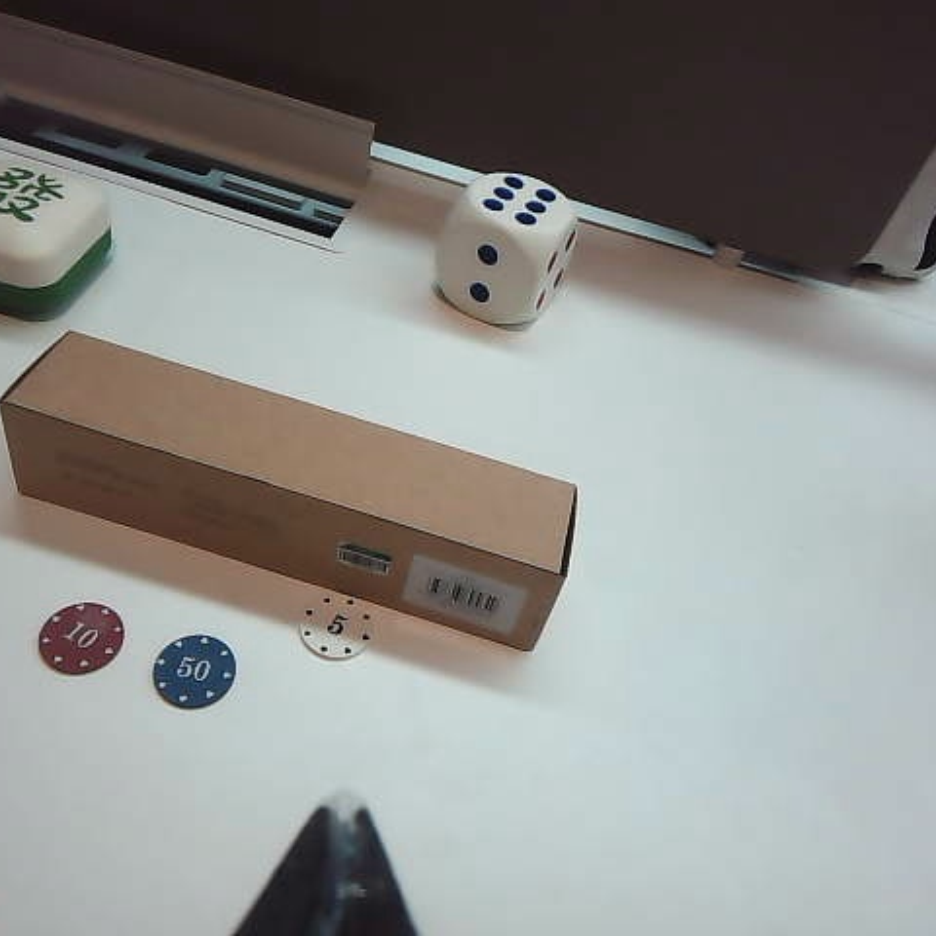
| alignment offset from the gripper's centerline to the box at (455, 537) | 1.8cm to the right / 17.4cm down |
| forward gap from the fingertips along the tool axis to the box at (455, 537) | 28.8cm |
